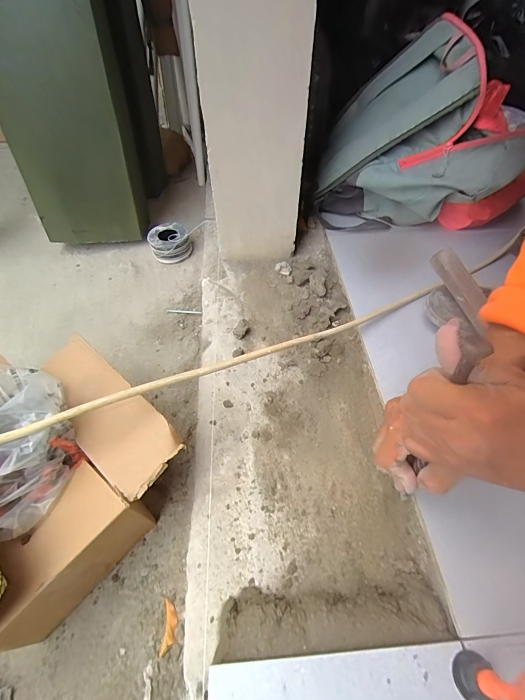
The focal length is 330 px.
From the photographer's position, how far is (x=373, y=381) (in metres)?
0.470

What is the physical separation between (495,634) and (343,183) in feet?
2.133

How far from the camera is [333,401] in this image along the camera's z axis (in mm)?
467

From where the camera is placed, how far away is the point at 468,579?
1.015 feet

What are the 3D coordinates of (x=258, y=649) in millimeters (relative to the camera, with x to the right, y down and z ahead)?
(-3, 260, 285)

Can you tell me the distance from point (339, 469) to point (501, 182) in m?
0.520

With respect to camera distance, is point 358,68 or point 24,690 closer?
point 24,690

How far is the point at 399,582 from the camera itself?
0.336m

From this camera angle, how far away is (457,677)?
272 millimetres

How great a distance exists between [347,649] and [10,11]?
33.54 inches

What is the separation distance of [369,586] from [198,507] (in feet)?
0.665

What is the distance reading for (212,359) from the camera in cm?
51.6

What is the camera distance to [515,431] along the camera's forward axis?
0.204m

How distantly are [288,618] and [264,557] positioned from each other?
0.063 meters

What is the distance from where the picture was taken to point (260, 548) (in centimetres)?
35.8

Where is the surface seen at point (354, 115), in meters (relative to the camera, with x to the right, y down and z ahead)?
(0.170, -0.433, 0.606)

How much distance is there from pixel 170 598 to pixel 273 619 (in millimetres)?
134

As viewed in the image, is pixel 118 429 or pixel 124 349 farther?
pixel 124 349

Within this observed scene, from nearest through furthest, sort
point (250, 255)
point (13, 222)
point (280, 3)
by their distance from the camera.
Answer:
1. point (280, 3)
2. point (250, 255)
3. point (13, 222)

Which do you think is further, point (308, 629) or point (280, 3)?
point (280, 3)

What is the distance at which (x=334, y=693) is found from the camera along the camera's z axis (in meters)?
0.265

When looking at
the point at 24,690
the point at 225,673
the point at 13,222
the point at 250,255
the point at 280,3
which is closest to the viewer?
the point at 225,673

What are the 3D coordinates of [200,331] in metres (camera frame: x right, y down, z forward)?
(-0.112, -0.034, 0.586)
